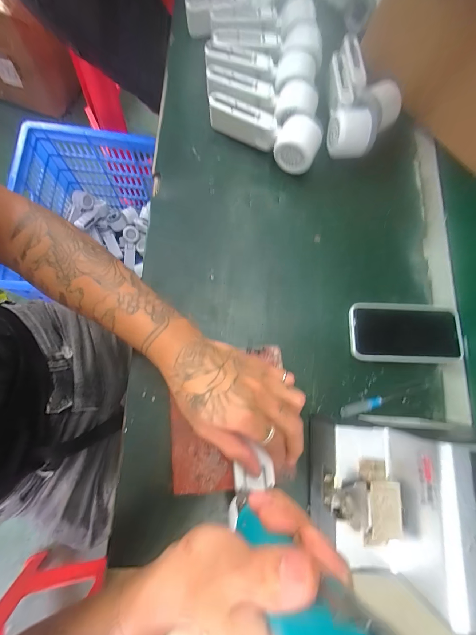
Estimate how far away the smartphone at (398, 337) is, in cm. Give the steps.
Edges: (349, 332), (461, 335)
Real span across the view ≈ 15.0 cm
Span in pixels = √((461 - 349)² + (335 - 332)²) = 112 px
Focal length ≈ 280 px
Depth = focal length · real span / span in pixels = 280 · 15.0 / 112 = 37.5 cm
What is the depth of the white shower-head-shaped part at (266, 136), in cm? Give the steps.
Edges: (210, 121), (319, 149)
Real span across the view ≈ 15.9 cm
Span in pixels = √((319 - 210)² + (149 - 121)²) = 113 px
Depth = focal length · real span / span in pixels = 280 · 15.9 / 113 = 39.4 cm
